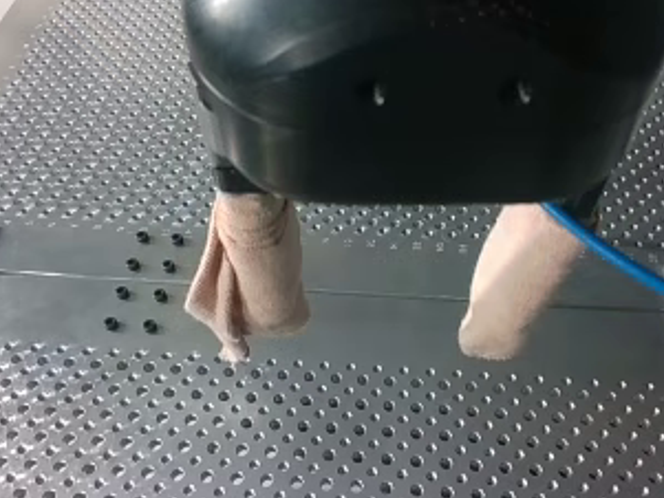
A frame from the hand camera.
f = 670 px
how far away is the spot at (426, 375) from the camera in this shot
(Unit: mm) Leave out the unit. 493
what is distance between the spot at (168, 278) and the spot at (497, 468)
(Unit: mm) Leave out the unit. 296
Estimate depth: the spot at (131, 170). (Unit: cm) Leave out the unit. 64.2
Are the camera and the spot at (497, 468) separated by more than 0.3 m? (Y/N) Y
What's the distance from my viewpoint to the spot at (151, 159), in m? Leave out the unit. 0.651
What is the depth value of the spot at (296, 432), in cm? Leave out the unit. 46.6
